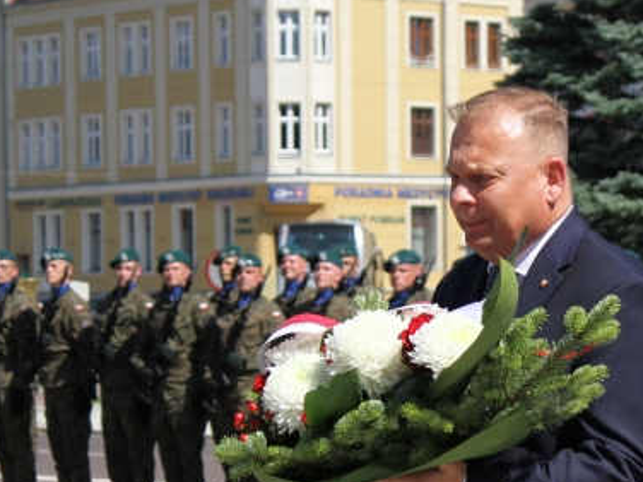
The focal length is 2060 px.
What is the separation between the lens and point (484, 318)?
346 centimetres

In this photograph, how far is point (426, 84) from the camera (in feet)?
228

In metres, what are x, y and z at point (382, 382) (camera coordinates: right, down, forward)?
(0.10, 0.24, 3.55)

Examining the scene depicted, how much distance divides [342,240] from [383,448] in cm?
4928

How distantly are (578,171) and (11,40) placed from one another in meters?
48.9

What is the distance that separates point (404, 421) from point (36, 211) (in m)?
73.3

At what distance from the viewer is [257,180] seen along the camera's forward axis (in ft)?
219

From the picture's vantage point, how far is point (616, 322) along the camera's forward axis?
3579mm

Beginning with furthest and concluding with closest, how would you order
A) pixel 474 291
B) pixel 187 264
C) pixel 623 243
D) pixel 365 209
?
pixel 365 209 > pixel 623 243 > pixel 187 264 > pixel 474 291

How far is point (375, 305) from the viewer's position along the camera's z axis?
3.88m

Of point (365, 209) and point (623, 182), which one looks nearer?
point (623, 182)

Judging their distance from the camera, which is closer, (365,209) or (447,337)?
(447,337)

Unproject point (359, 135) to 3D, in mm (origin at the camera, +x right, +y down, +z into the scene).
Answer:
(1261, -3423, 67548)

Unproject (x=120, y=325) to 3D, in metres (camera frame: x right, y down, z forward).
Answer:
(-1.59, 0.67, 16.48)

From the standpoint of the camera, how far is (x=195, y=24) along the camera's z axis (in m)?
69.3

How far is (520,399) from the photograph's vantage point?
11.3 ft

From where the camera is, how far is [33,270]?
7323 centimetres

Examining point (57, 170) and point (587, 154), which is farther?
point (57, 170)

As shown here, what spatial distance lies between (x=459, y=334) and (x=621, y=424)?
0.34 m

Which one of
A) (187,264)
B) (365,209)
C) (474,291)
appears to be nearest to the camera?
(474,291)

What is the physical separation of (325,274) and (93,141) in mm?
58845

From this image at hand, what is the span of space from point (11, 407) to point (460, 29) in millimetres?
54602

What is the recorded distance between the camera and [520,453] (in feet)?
11.7
